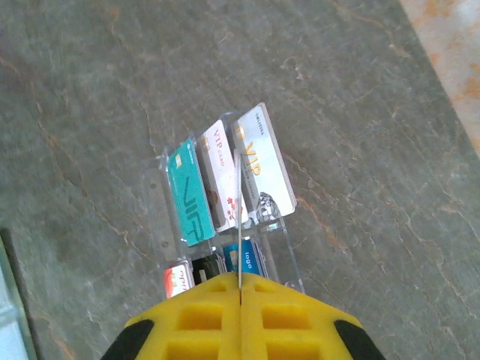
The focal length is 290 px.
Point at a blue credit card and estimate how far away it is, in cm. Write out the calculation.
Position in the image: (182, 168)
Edge pixels: (178, 149), (200, 241)
Span in the image = √((200 - 178)² + (241 - 149)²) = 95 px
True span ≈ 8.6 cm
Depth = focal length · true span / span in the image = 290 · 8.6 / 95 = 26.3 cm
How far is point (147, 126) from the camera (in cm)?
32.4
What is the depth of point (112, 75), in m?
0.335
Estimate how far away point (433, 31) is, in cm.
43.5
